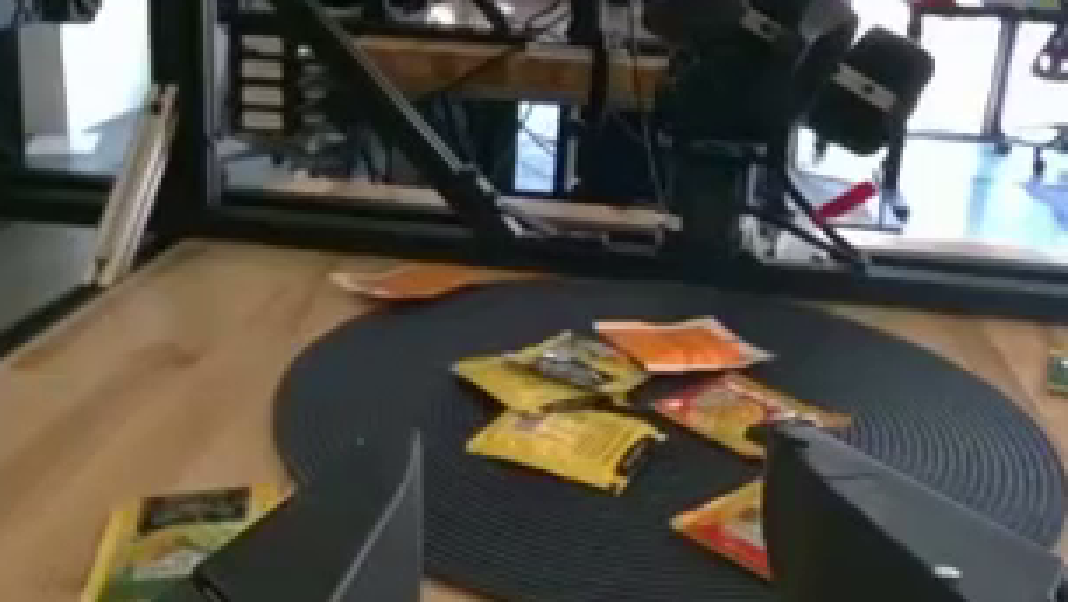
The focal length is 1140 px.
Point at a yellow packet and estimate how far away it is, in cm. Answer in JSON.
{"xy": [572, 442], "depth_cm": 52.4}
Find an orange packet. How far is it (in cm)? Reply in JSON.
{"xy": [674, 348], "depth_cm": 63.4}
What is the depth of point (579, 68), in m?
1.742
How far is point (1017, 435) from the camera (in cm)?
56.0
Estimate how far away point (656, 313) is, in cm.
70.3
